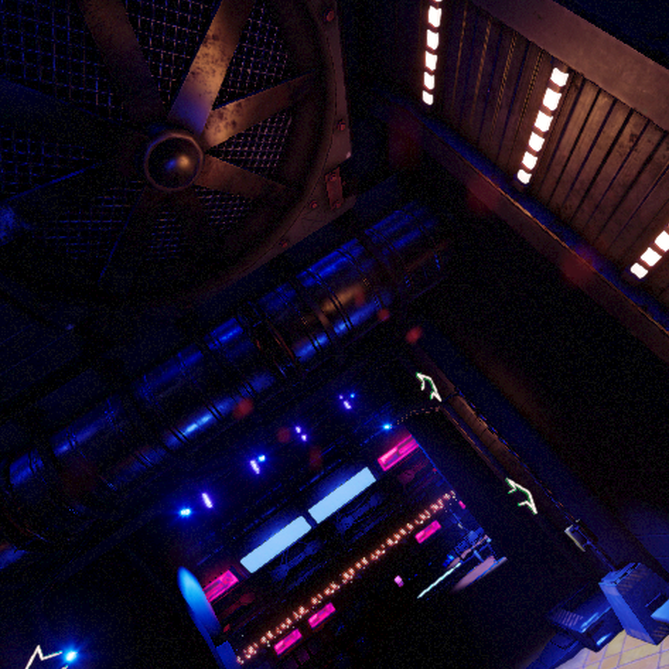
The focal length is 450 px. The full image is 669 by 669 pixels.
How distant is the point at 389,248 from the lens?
8.47 m

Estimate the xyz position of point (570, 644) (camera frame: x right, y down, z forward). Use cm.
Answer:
(514, 675, 931)

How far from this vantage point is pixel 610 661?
8009 millimetres

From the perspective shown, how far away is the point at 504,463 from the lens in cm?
1212

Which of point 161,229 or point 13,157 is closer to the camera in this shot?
point 13,157

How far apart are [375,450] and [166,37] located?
26.2m

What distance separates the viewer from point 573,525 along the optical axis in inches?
355

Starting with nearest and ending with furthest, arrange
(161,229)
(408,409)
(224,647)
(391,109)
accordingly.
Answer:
(161,229)
(391,109)
(408,409)
(224,647)

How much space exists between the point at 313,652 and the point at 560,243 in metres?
42.6

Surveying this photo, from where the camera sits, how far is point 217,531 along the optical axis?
27.4 m

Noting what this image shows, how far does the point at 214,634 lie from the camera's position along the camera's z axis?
22.0 metres

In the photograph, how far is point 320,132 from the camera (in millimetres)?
6193

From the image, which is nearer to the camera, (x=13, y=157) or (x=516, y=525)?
(x=13, y=157)

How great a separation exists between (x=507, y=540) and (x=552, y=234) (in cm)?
1928

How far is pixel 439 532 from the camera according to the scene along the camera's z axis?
38971 mm

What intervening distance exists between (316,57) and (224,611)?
30169 millimetres

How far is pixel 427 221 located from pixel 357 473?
2209 cm

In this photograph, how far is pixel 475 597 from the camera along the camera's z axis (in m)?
20.0

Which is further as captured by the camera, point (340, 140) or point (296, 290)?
point (296, 290)

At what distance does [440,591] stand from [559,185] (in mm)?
31385

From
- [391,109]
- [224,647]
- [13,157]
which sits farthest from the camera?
[224,647]

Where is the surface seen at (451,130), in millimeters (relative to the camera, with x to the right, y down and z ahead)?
(1581, -2715, 6274)

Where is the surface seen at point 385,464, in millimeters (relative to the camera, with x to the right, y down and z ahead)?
(3280, 8413, 28514)
